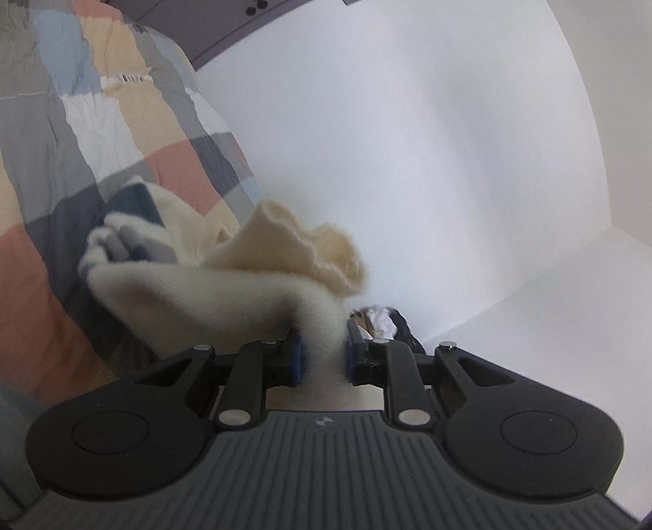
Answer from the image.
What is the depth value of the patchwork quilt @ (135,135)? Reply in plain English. From the lens, the patchwork quilt @ (135,135) is about 47.8 cm away.
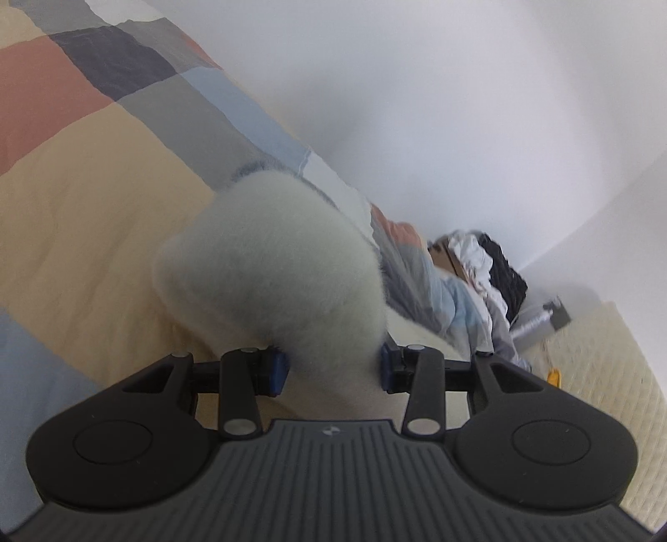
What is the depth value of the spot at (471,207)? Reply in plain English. From the lens, the spot at (471,207) is about 115.6 cm away.
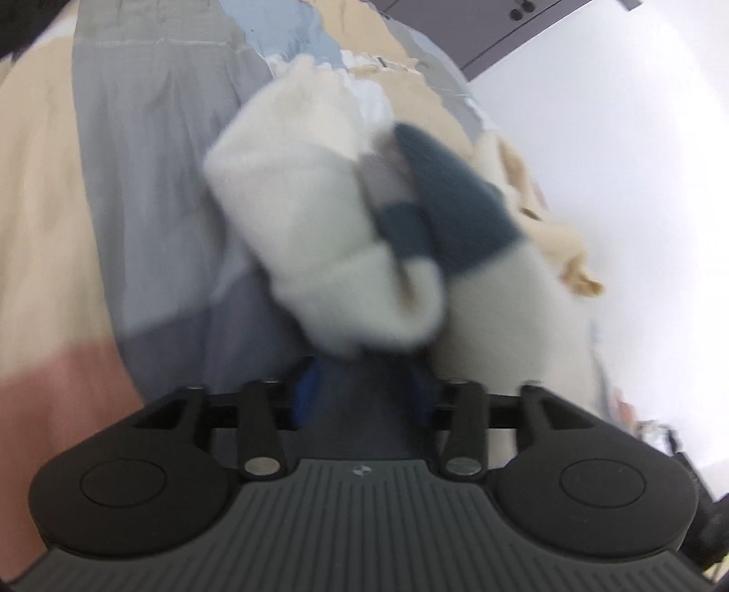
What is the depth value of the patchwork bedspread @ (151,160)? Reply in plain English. From the lens, the patchwork bedspread @ (151,160) is about 14.6 cm away.
